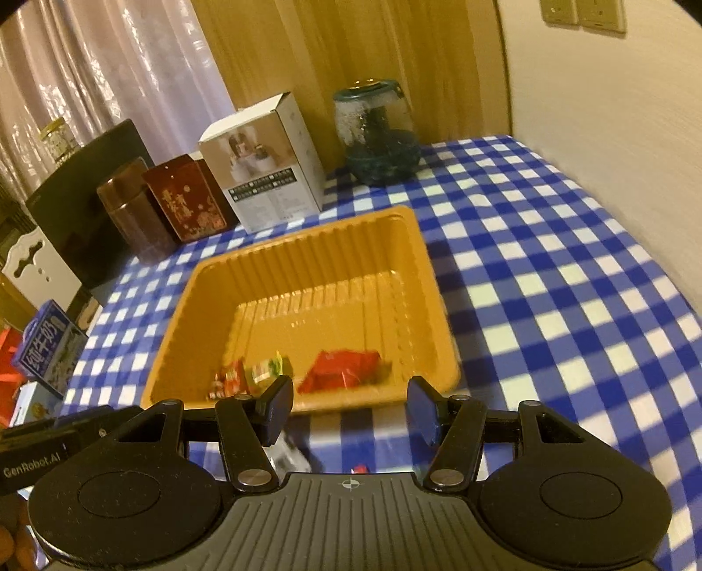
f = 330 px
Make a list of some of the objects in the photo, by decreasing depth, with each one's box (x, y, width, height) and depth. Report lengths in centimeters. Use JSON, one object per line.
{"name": "brown bottle", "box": [97, 158, 81, 107], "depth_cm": 46.4}
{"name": "glass jar", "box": [333, 79, 88, 106], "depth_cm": 42.5}
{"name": "white cardboard box", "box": [199, 92, 127, 141], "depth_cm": 42.4}
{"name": "yellow plastic bin", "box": [141, 207, 319, 206], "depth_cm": 36.6}
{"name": "small snack packet", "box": [247, 352, 36, 45], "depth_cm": 30.4}
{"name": "red plastic package", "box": [224, 358, 23, 39], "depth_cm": 29.1}
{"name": "red plastic package", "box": [298, 350, 82, 43], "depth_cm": 26.0}
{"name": "small snack packet", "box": [263, 431, 49, 50], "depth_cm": 23.3}

